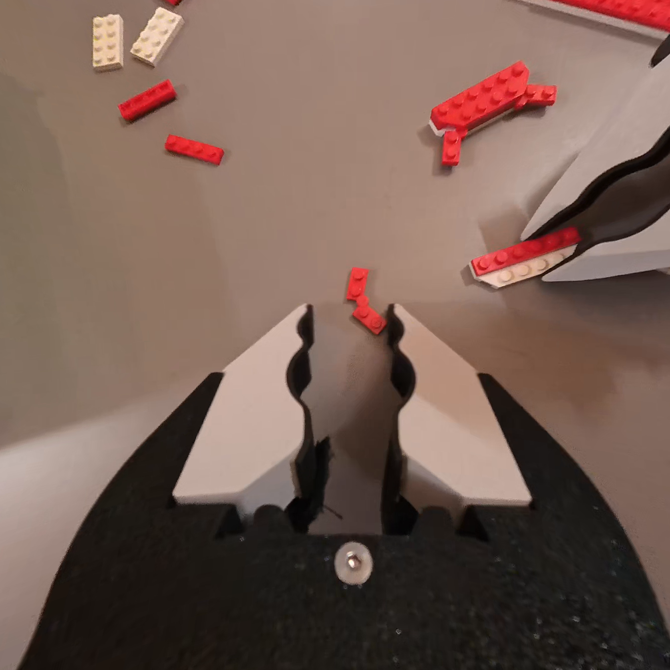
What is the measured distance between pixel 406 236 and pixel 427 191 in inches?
1.02

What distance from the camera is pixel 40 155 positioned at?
0.20 meters

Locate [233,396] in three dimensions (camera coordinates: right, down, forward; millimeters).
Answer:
(-27, 16, 86)

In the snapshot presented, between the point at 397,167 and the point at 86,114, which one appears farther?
the point at 86,114

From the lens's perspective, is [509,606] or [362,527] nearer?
[509,606]

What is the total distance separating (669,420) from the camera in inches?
5.12

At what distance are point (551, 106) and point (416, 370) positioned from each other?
0.16m

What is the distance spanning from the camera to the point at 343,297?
15.9 centimetres

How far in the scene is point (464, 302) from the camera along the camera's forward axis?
0.493 ft

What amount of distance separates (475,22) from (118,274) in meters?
0.23

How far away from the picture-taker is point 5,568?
16.3cm

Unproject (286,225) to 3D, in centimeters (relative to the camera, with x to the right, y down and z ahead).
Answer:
(-2.5, -5.6, 16.9)

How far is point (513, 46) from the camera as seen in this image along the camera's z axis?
0.17 meters

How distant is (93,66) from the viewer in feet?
0.65

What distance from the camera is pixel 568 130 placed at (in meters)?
0.15

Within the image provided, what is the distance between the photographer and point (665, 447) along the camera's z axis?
129 mm

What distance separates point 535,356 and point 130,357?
0.648 ft

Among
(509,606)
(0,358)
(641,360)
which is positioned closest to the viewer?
(509,606)

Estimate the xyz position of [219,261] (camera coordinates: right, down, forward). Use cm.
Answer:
(-6.0, -3.8, 17.1)

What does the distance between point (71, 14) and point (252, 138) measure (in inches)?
5.79

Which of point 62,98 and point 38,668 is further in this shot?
point 62,98

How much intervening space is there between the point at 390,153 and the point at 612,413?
0.16 m

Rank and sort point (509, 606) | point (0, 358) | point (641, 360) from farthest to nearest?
point (0, 358) → point (641, 360) → point (509, 606)
